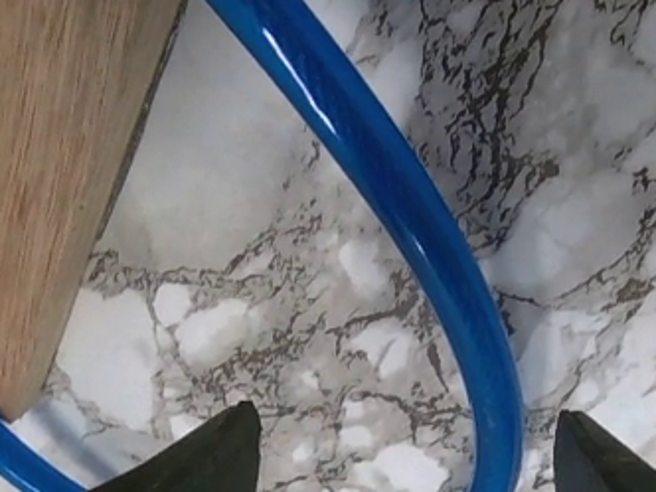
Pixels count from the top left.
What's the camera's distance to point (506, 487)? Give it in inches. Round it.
Around 7 in.
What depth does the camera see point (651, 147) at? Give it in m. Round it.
Looks like 0.15 m.
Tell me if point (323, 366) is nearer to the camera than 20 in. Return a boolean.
True
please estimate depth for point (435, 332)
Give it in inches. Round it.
Approximately 7 in.
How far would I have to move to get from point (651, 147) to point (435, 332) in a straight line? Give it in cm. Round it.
About 7 cm.
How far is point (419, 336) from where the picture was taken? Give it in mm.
It's about 192 mm away.
